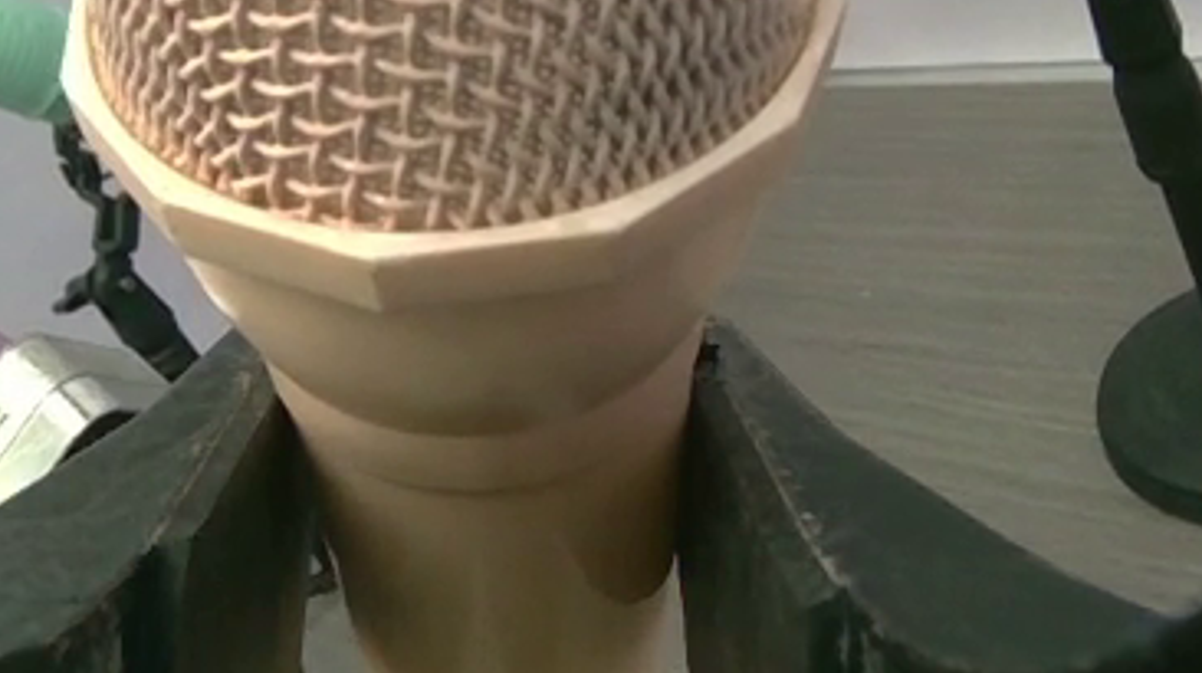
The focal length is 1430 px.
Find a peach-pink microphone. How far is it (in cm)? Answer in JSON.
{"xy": [458, 14], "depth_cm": 8.3}
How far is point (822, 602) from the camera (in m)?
0.076
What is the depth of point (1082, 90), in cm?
66.0
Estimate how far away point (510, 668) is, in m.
0.123
